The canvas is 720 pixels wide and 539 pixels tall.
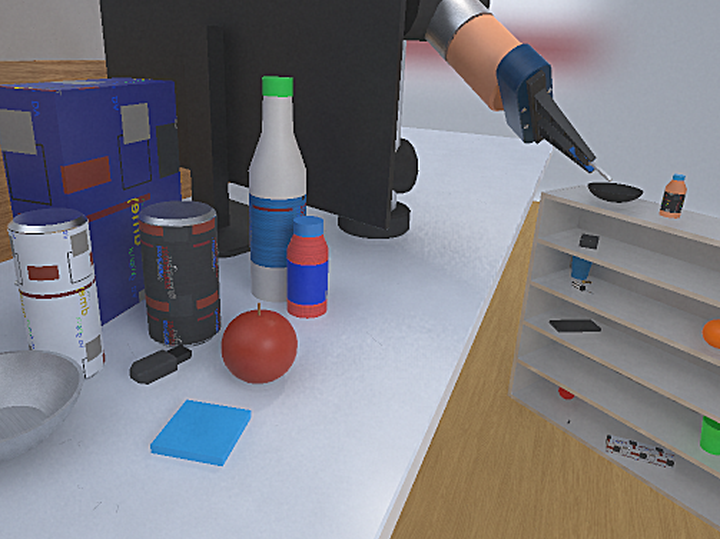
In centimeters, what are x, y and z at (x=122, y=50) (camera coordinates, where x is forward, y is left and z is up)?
(86.0, 38.5, 35.5)

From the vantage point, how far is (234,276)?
25.45 inches

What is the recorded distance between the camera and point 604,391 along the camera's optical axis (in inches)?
71.95

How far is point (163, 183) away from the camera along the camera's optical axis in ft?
1.893

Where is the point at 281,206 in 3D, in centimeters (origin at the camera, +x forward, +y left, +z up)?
(54.9, 8.0, 6.4)

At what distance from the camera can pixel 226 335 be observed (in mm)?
433

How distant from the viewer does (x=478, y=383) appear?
2124mm

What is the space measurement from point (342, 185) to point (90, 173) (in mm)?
264

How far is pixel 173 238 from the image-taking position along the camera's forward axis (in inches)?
17.72

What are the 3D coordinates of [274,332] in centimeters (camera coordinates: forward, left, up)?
(42.8, 6.8, -4.9)

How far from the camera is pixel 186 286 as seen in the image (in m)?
0.470

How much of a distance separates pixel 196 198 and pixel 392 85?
0.368 meters

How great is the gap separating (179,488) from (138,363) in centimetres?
13.4

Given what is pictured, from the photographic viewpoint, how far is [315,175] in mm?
647

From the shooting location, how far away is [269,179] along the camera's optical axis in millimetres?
538
